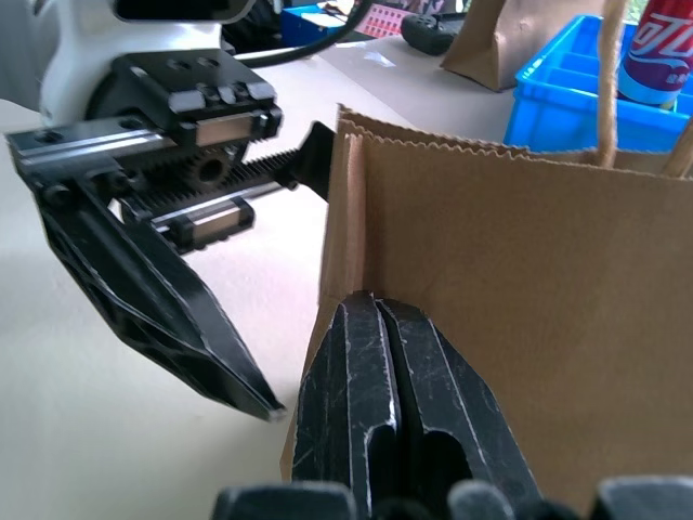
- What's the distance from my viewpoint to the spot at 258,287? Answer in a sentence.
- I'd estimate 24.8 cm.
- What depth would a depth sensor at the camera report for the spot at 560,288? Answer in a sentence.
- The spot at 560,288 sits about 9.7 cm away.
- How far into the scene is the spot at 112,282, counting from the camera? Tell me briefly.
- 9.0 cm, roughly.
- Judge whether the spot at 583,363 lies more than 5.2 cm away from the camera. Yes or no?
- Yes.
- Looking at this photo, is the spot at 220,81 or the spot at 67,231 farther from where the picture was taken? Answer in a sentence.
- The spot at 220,81 sits farther back.
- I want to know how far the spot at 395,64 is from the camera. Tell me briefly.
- 61.2 cm, roughly.
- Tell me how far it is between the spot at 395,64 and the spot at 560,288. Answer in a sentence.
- They're about 59.1 cm apart.
